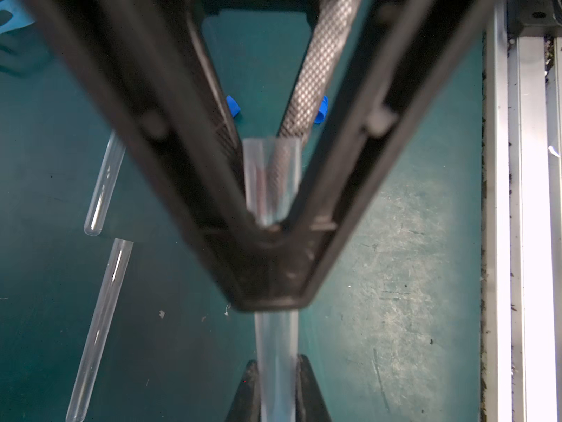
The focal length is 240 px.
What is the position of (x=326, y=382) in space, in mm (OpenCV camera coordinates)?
(36, 126, 178)

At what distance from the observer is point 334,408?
0.569 ft

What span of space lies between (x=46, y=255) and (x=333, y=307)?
0.269m

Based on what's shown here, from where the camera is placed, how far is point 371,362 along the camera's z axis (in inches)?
7.04

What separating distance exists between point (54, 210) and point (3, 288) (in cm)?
8.1

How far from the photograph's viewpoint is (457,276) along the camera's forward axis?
7.47 inches

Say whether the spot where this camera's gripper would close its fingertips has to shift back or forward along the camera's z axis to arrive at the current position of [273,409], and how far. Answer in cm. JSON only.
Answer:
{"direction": "back", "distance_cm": 2.0}

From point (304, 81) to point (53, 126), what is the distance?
0.995 feet

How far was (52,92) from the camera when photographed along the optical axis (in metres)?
0.256

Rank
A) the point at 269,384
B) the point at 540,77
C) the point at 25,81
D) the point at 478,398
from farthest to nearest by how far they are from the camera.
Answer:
the point at 25,81, the point at 540,77, the point at 478,398, the point at 269,384

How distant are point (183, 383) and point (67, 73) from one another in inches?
12.54

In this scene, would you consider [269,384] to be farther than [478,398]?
No

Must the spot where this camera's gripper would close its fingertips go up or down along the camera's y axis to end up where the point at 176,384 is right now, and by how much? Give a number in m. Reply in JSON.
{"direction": "down", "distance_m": 0.077}

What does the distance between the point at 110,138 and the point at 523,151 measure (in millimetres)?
377

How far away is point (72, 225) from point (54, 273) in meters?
0.044

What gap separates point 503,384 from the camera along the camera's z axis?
171mm

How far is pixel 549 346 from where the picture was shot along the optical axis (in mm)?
176

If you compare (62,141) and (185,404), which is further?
(62,141)

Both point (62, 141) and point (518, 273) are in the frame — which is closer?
point (518, 273)

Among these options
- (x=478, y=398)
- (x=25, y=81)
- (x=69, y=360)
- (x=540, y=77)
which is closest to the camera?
(x=478, y=398)

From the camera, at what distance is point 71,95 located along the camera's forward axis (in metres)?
0.253

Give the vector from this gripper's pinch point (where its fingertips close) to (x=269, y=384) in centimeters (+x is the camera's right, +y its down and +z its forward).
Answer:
(-0.1, -0.3, -1.5)

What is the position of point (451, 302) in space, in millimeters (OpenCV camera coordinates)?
(135, 68, 185)

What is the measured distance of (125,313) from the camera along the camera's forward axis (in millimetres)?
199

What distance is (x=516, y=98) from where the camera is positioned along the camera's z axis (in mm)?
220

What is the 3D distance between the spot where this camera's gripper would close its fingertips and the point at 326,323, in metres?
0.108

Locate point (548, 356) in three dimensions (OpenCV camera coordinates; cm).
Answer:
(20.1, 10.2, 17.4)
